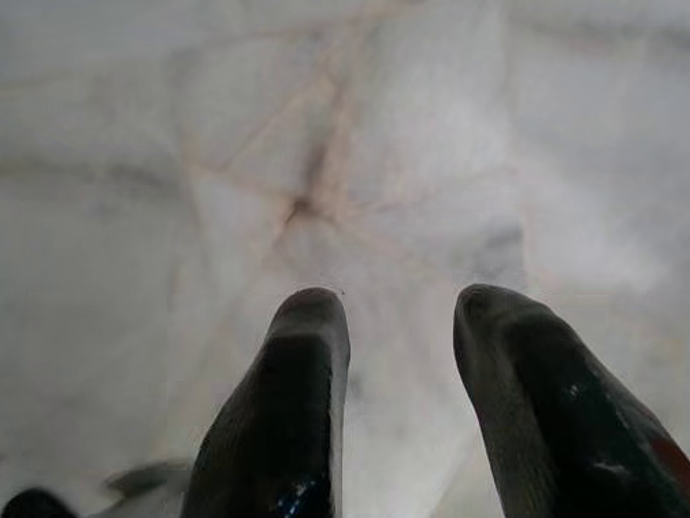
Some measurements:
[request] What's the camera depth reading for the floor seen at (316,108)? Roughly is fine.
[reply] 70 cm.
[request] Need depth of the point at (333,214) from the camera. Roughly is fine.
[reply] 68 cm.
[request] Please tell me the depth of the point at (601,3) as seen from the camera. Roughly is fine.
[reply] 78 cm.
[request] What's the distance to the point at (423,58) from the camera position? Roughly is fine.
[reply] 71 cm.
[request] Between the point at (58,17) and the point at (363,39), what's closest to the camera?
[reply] The point at (363,39).
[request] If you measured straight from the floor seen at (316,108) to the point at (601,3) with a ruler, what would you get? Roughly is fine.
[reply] 44 cm.
